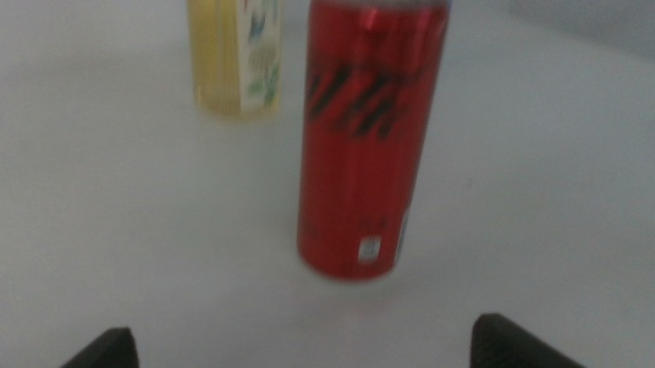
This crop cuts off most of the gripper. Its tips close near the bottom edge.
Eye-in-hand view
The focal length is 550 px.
Q1. how far forward must the claw go to be level with the can at column 368, row 136
(in centimeters)
A1. 12.2 centimeters in the pointing direction.

Q2. The tea bottle at column 236, row 56, left or right of the fingertips, and how much? (in centimeters)
A2. 4.2 centimeters to the left to line up with the tea bottle at column 236, row 56.

Q3. To center the gripper on the can at column 368, row 136, go left or right?
A3. The can at column 368, row 136? right.

